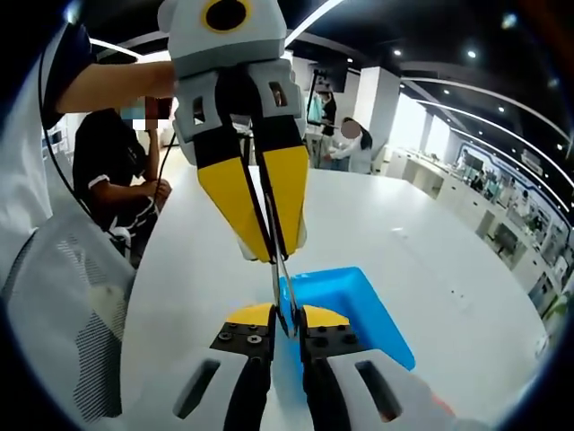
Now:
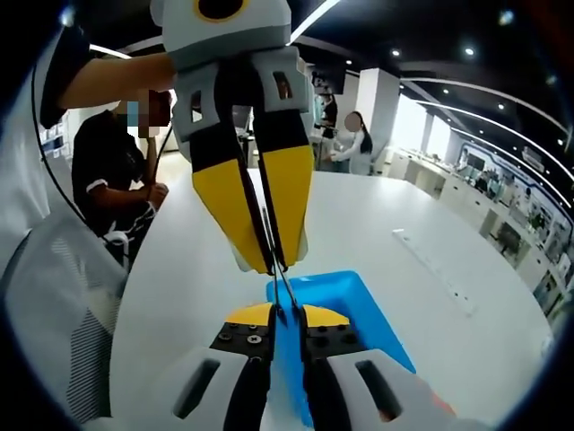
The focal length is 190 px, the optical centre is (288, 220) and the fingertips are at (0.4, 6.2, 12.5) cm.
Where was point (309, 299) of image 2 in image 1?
[313, 295]
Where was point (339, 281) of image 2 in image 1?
[342, 277]
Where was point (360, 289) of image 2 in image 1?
[364, 285]
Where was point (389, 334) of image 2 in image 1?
[394, 331]
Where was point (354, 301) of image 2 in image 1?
[358, 296]
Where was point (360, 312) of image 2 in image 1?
[363, 308]
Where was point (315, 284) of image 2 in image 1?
[317, 280]
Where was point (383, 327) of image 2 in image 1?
[387, 323]
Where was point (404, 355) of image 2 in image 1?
[407, 350]
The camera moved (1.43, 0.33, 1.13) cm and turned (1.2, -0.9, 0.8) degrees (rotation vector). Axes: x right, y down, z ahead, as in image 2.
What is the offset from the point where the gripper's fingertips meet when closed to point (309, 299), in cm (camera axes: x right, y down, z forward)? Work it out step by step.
Same point in image 1: (313, 295)
Lens distortion: small
With the camera's turn undone = (313, 295) rotated by (-1.2, 0.9, -0.8) degrees = (317, 299)
Parallax in x = 317 − 309 = 8 px, too small to triangulate
Estimated depth ≈ 23.6 cm
Right of the camera ≈ 2.8 cm
Down from the camera ≈ 10.5 cm
From the fingertips = (right, down, depth) − fingertips = (2.8, 10.5, 23.6) − (0.4, 6.2, 12.5) = (2.4, 4.3, 11.1) cm
Between the fingers? no
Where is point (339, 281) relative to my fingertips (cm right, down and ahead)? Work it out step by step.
Same point in image 1: (342, 277)
Lens distortion: small
With the camera's turn undone = (342, 277) rotated by (-1.2, 0.9, -0.8) degrees = (346, 281)
Parallax in x = 346 − 339 = 7 px, too small to triangulate
Estimated depth ≈ 23.7 cm
Right of the camera ≈ 6.7 cm
Down from the camera ≈ 8.1 cm
From the fingertips = (right, down, depth) − fingertips = (6.7, 8.1, 23.7) − (0.4, 6.2, 12.5) = (6.3, 1.9, 11.2) cm
Between the fingers? no
